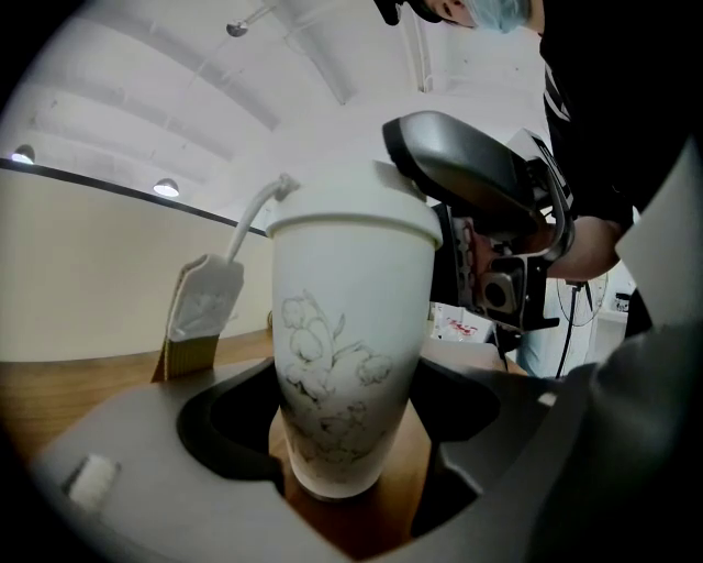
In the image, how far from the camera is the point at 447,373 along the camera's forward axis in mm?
73

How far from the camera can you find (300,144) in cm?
208.5

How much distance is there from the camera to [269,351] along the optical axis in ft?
0.993

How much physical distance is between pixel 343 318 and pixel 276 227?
54 mm

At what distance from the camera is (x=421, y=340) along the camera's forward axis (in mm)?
88

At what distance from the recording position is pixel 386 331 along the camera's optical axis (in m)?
0.071

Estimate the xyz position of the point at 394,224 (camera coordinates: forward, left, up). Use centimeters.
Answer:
(6.6, -1.9, 2.3)

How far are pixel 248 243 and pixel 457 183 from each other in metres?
0.443

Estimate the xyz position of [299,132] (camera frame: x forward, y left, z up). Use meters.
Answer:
(2.111, 0.816, 2.374)

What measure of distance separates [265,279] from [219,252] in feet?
0.499

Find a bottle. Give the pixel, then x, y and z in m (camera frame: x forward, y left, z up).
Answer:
[346,331], at (0.068, 0.001, -0.022)

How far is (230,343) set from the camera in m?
0.303

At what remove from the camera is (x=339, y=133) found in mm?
1830

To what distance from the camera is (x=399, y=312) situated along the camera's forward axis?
7.3 centimetres

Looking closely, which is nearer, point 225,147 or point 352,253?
point 352,253

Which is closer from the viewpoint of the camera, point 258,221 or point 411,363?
point 411,363

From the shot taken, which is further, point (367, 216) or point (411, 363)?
point (411, 363)

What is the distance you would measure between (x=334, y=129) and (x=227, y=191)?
251.8 centimetres
